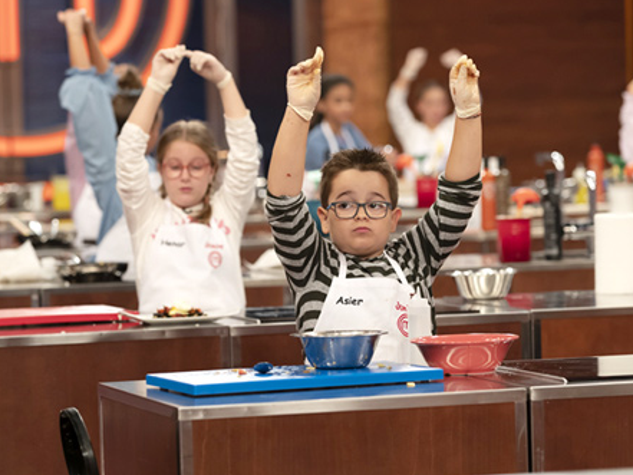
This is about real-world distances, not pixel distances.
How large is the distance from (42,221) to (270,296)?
23.9 ft

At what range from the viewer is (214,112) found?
19245mm

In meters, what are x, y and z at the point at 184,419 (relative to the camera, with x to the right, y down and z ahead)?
(-0.21, 0.29, 3.82)

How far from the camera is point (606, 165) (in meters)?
17.0

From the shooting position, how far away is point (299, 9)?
18.6 m

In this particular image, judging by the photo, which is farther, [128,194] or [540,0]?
[540,0]

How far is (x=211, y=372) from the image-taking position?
14.3 feet

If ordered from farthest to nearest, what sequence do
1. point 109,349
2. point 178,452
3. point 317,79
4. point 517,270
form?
point 517,270 → point 109,349 → point 317,79 → point 178,452

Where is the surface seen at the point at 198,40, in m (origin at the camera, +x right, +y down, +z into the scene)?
(-0.96, -1.61, 19.38)

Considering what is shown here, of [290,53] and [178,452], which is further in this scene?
[290,53]

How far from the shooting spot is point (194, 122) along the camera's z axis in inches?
282

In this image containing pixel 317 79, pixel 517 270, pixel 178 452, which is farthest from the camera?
pixel 517 270

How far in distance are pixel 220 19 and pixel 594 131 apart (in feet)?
10.7

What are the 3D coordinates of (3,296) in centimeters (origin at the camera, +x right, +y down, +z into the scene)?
(-104, 20, 785)

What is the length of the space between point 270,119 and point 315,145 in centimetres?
598

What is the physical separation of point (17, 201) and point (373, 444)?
41.9 feet

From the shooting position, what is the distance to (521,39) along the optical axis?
17916 mm

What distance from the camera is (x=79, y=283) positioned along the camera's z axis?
26.7 ft

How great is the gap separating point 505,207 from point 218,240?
512cm

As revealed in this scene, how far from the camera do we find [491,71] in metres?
17.9

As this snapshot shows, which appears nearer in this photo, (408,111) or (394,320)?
(394,320)

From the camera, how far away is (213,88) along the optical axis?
63.0ft

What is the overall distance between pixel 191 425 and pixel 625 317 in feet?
9.19
